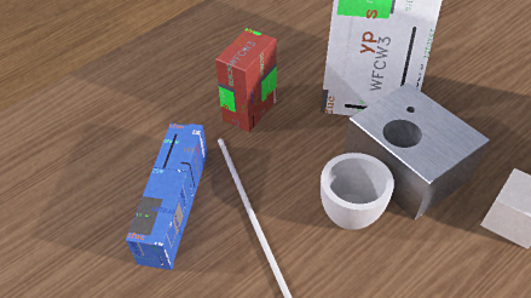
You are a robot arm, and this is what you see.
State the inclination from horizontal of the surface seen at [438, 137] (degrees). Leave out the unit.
0
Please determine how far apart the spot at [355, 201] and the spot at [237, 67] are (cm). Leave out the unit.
13.8
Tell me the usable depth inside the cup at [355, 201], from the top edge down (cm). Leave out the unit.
3.6
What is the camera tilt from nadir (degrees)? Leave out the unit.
40
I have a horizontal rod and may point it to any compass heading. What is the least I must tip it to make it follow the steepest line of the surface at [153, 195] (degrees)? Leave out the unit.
0
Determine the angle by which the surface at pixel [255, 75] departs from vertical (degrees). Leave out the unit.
0
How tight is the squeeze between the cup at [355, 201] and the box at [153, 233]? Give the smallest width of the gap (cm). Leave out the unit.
9.9
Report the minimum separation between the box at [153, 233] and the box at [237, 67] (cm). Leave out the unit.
3.9
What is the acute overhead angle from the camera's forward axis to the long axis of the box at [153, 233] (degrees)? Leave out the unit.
11
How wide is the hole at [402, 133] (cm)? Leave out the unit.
2.8
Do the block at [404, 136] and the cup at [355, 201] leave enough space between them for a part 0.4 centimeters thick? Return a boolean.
true
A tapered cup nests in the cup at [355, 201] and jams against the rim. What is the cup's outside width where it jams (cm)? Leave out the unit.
4.0
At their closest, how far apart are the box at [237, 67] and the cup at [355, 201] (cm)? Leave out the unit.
9.0
